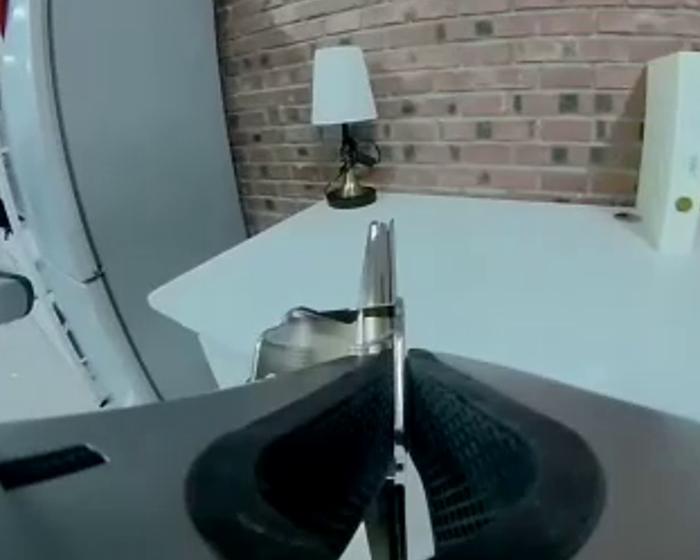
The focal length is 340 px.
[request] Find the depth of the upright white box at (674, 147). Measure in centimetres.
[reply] 34.1
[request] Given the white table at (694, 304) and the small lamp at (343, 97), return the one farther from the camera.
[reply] small lamp
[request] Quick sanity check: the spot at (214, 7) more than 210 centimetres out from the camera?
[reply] no
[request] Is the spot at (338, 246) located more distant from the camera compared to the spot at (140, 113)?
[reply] no
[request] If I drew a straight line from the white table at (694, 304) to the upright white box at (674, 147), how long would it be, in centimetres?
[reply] 23.6
